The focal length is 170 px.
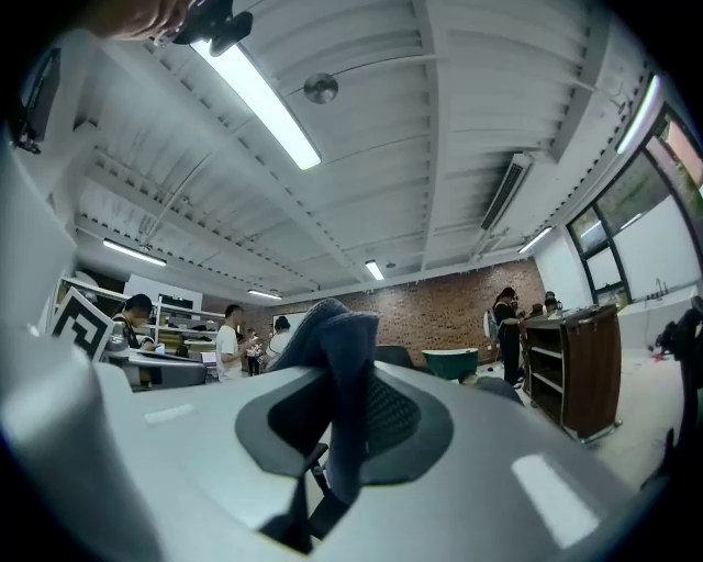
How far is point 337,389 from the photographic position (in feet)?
0.304

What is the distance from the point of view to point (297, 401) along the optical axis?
0.214 ft

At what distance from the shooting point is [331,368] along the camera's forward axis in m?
0.094

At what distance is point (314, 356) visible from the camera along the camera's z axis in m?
0.096

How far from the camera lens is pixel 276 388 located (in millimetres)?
63

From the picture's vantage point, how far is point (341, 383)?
0.092 metres
